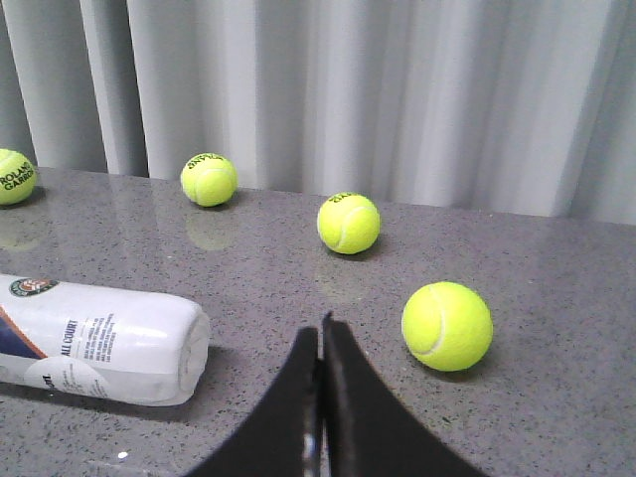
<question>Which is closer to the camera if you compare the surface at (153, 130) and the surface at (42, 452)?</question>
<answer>the surface at (42, 452)</answer>
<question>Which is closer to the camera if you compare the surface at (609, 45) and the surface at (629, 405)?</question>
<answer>the surface at (629, 405)</answer>
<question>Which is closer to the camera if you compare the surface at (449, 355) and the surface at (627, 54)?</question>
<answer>the surface at (449, 355)</answer>
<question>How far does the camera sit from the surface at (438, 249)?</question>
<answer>0.55 meters</answer>
